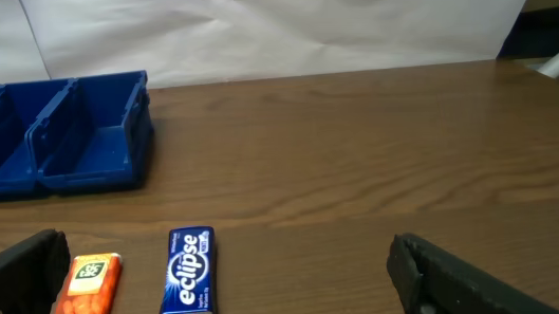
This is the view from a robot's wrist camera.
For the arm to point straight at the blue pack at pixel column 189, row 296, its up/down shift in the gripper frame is 14.5 cm down.
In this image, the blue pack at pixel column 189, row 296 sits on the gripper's left.
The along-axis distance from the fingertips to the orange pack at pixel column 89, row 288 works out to 9.6 cm.
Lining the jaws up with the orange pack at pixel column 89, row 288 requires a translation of 11.0 cm left and 15.6 cm down.
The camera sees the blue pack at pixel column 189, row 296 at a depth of 24.1 cm.
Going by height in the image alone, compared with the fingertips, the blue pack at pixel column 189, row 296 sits lower.
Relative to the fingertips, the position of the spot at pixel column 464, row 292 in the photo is lower.
